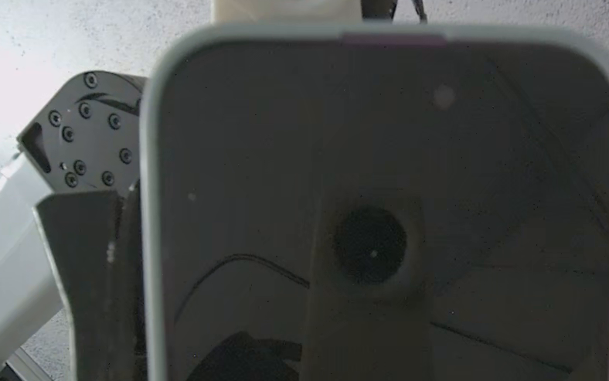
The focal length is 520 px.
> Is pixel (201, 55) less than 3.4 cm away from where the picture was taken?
Nope.
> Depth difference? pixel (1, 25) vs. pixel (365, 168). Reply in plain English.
From the camera, pixel (1, 25) is more distant than pixel (365, 168) by 66.7 cm.
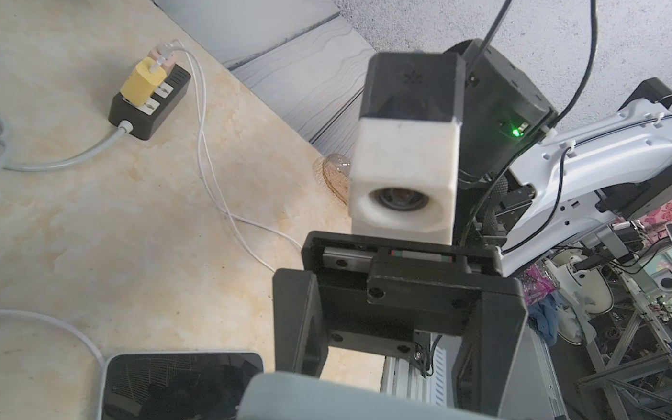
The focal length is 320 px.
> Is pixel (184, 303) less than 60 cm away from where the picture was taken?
Yep.
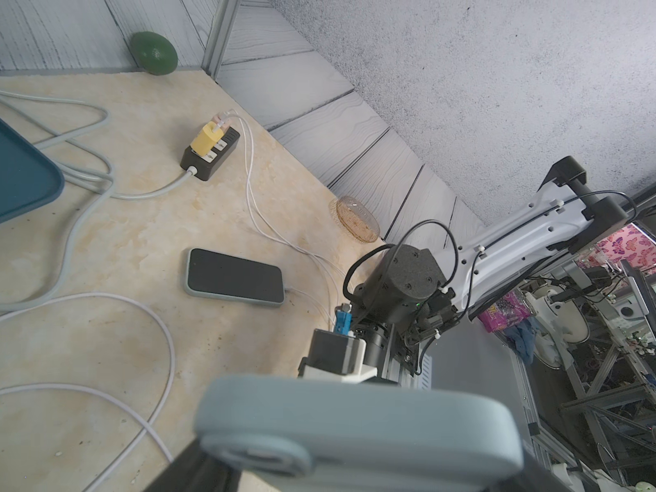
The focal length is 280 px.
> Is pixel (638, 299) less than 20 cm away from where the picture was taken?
Nope.
